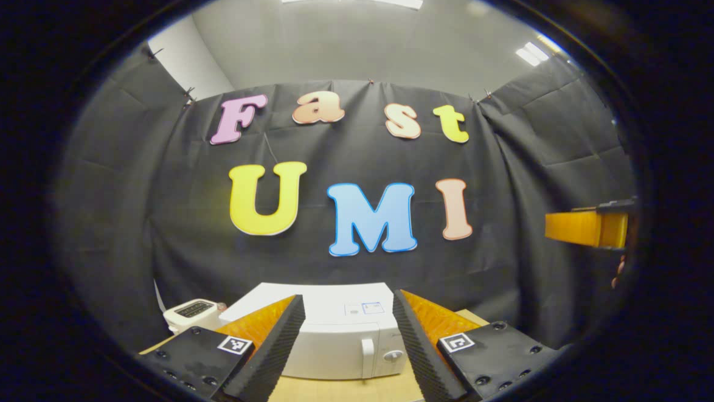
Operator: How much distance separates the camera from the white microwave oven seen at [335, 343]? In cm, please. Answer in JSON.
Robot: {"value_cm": 31.2}
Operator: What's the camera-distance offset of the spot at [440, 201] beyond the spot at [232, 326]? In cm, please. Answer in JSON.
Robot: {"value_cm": 75.7}
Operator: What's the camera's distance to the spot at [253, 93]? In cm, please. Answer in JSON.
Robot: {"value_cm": 85.3}
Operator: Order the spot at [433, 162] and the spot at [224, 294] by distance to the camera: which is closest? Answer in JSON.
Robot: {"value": "spot at [224, 294]"}
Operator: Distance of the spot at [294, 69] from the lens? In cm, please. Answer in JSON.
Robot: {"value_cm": 178.5}
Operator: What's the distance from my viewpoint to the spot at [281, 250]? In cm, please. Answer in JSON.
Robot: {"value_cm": 69.7}
